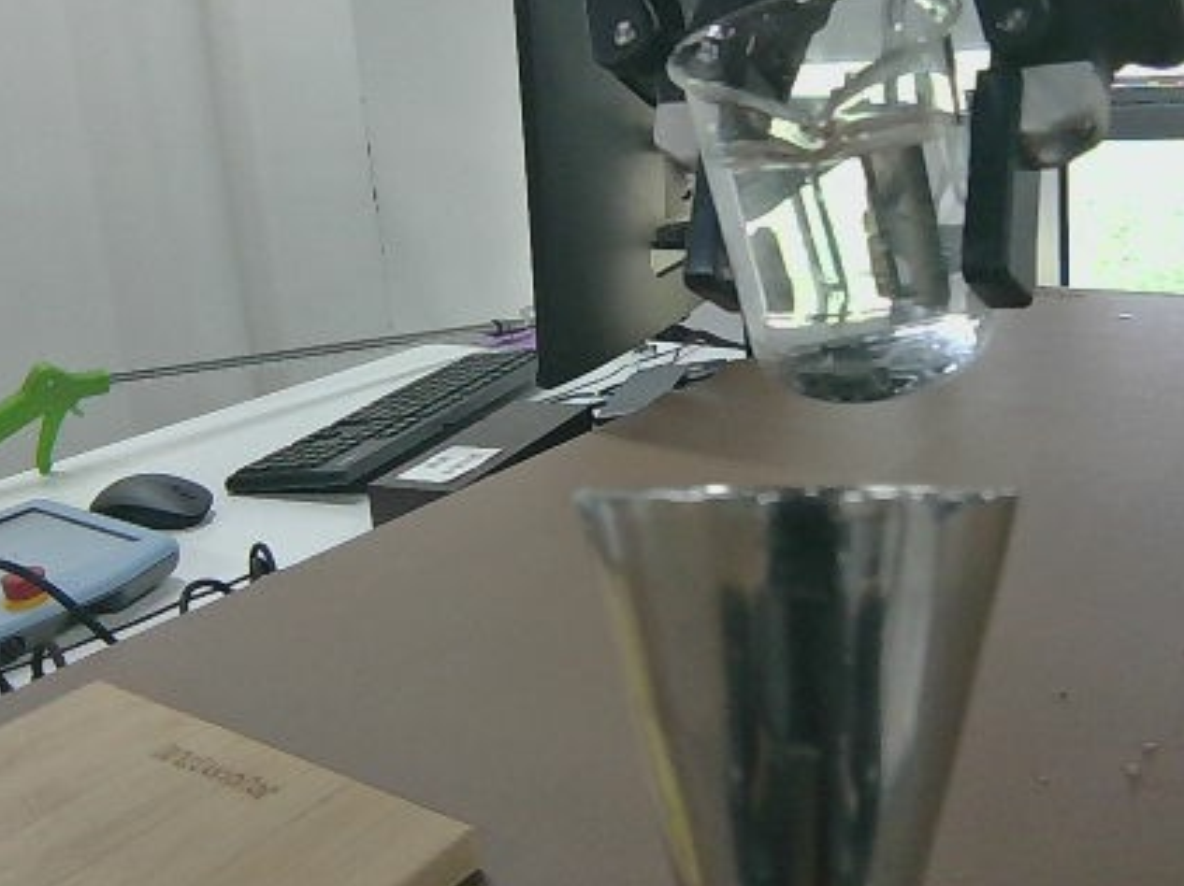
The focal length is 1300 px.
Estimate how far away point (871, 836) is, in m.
0.119
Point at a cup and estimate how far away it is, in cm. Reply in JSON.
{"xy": [826, 107], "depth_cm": 21.8}
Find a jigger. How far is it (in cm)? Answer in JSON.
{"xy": [801, 626], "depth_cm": 11.4}
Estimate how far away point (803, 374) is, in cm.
22.8
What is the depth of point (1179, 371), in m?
1.022
